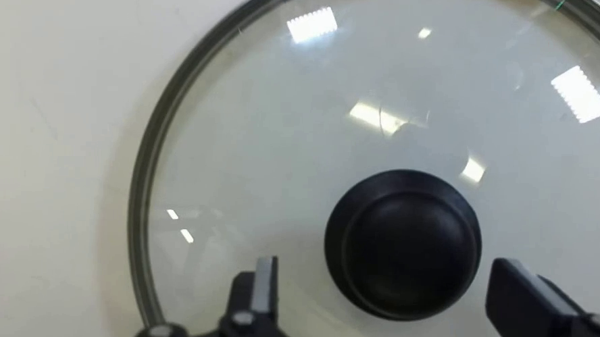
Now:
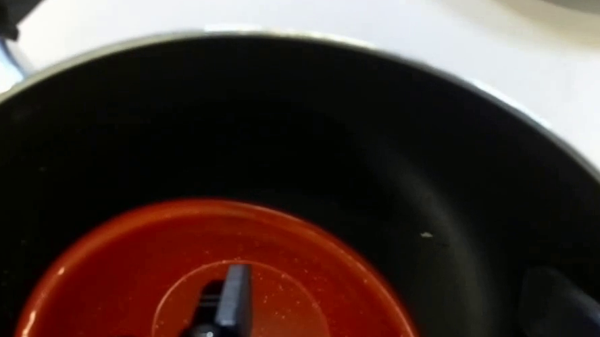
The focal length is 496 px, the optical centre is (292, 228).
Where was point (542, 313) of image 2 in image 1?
on the gripper
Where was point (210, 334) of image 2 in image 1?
on the gripper
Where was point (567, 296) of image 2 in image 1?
on the gripper
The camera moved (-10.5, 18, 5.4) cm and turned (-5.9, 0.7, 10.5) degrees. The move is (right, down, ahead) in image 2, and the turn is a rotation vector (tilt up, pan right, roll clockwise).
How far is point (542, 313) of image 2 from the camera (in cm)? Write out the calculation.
Same point in image 1: it moves with the camera, so can't triangulate
Depth ≈ 14.9 cm
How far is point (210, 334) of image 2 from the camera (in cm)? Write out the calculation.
Same point in image 1: it moves with the camera, so can't triangulate
Depth ≈ 11.2 cm
